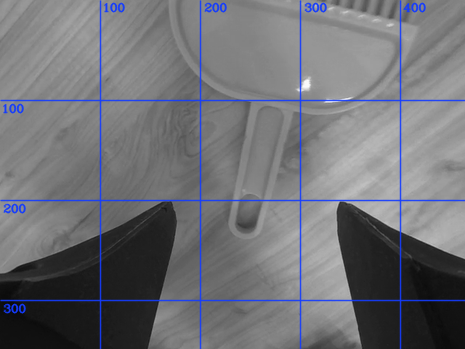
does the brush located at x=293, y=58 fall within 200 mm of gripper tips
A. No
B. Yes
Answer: B
